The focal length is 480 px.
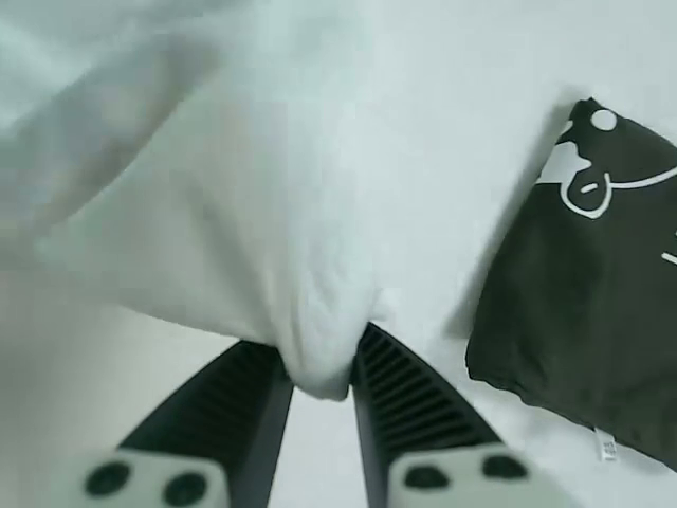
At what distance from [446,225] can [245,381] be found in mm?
167

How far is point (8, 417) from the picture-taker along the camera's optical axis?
24.4 cm

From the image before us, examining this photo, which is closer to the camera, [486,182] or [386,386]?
[386,386]

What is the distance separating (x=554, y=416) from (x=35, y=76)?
31.4cm

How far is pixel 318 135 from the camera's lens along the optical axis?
0.733 ft

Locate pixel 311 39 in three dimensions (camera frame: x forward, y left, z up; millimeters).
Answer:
(221, 18, 99)

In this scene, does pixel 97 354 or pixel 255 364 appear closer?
pixel 255 364

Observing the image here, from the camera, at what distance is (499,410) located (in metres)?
0.265

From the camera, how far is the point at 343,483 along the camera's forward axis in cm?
26.3

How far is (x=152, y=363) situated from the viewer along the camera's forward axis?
24.6cm

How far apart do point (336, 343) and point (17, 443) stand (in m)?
0.221

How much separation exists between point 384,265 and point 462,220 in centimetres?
4.7

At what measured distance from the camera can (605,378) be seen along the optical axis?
9.22 inches

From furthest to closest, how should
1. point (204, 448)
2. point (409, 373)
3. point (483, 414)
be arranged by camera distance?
point (483, 414), point (409, 373), point (204, 448)

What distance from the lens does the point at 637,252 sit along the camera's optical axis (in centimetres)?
23.9

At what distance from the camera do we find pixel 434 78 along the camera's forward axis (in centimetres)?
23.5

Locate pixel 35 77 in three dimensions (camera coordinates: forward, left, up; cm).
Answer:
(21.7, 14.3, 8.1)

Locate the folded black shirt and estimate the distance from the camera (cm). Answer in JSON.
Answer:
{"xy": [592, 275], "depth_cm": 22.8}
